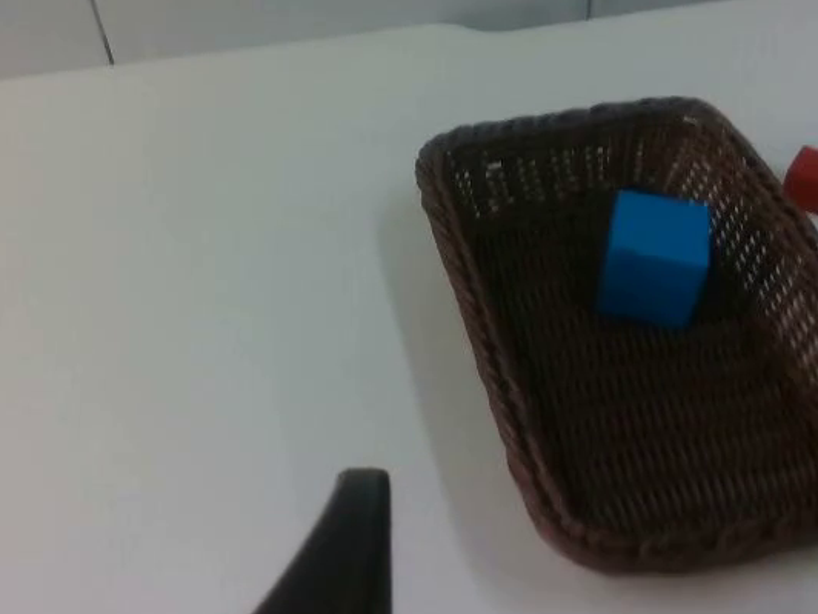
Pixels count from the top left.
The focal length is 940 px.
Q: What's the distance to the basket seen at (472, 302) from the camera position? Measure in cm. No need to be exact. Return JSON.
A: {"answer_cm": 46}
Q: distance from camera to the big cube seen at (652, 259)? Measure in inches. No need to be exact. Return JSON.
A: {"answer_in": 19}
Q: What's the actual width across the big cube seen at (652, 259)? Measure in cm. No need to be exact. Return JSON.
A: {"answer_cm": 5}
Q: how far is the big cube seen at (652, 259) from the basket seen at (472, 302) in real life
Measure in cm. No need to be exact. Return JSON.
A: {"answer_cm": 10}
